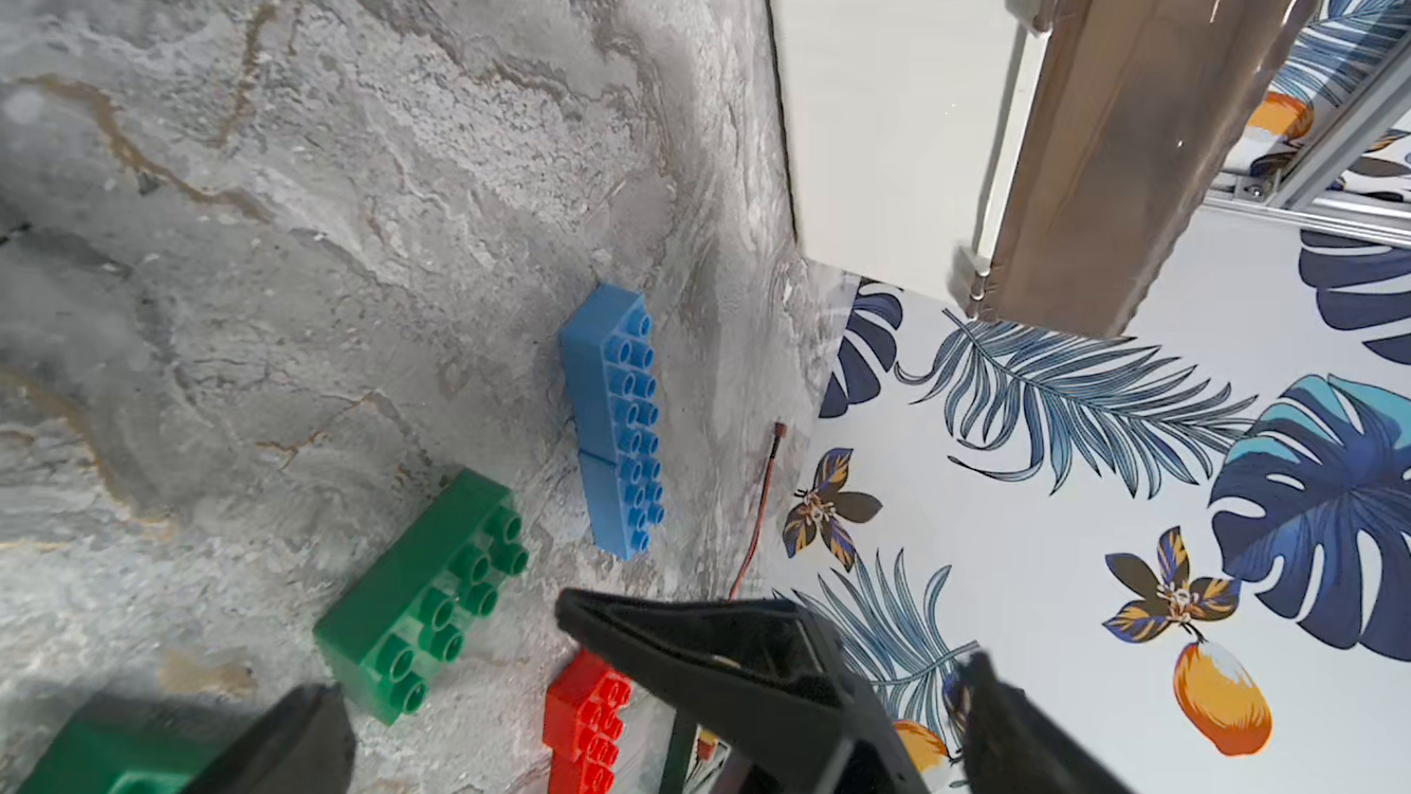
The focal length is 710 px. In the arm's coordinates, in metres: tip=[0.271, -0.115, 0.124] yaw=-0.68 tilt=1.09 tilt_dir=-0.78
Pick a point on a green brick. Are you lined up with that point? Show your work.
Green brick: pixel (105, 778)
Spot straight below the gripper: (136, 447)
Error right in the image ≈ -0.032 m
Error up in the image ≈ -0.048 m
Image right, in the arm's axes = (cos(yaw), sin(yaw)) = (cos(-0.68), sin(-0.68)) = (0.778, -0.629)
Image up, in the arm's axes = (-sin(yaw), cos(yaw)) = (0.629, 0.778)
Move = error right × image right + error up × image up = -0.032 × (0.778, -0.629) + (-0.048) × (0.629, 0.778) = (-0.055, -0.017) m
Goal = tip + move = (0.271, -0.115) + (-0.055, -0.017) = (0.216, -0.132) m
Distance to move = √((-0.055)² + (-0.017)²) = 0.058 m
Lined up (within 0.02 m)? 0.058 ≥ 0.02, so no
